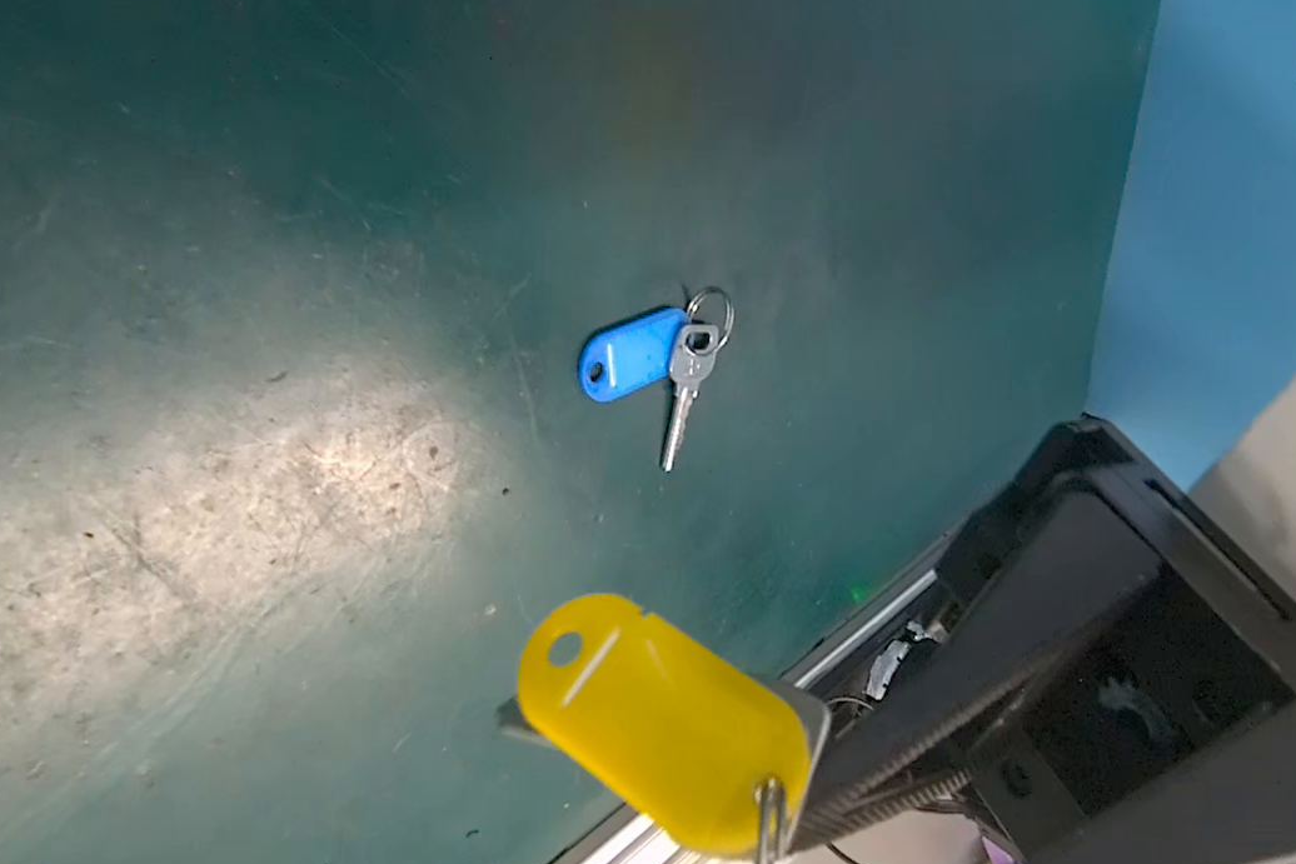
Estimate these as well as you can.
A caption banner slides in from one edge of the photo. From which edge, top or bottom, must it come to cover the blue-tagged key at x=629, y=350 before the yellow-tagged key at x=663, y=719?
Top

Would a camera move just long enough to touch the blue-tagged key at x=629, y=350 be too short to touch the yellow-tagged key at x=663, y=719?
No

